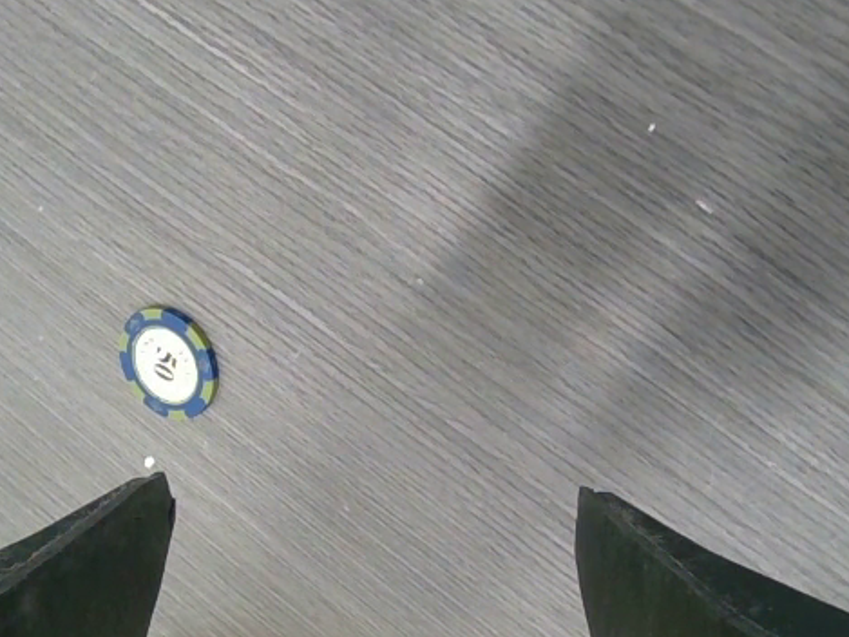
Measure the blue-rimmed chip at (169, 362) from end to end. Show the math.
Real size: about 3.9 cm
Endpoints: (169, 308), (169, 417)
Size in the image = 417 - 308 = 109 px
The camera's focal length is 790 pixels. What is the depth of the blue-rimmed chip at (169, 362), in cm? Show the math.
Distance = focal length * real size / size in the image = 790 * 3.9 / 109 = 28.3 cm
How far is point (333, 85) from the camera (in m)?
0.208
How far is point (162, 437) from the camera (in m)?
0.284
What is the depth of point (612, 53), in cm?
17.7
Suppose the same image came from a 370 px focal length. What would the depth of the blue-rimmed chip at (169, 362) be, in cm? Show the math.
Distance = focal length * real size / size in the image = 370 * 3.9 / 109 = 13.2 cm
